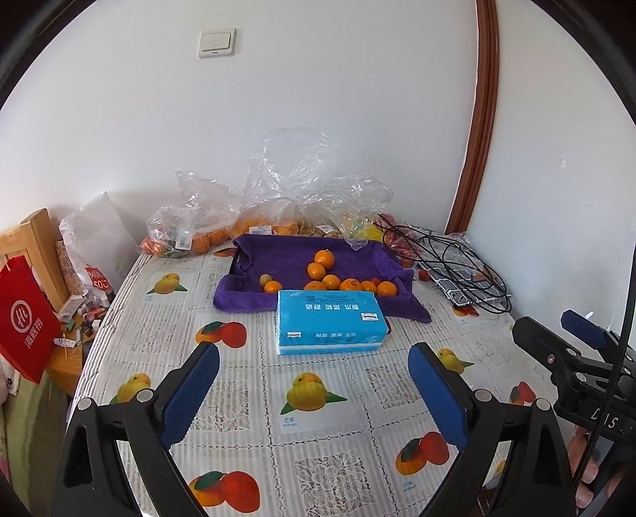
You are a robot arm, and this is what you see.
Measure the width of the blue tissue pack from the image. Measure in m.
0.092
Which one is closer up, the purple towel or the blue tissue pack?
blue tissue pack
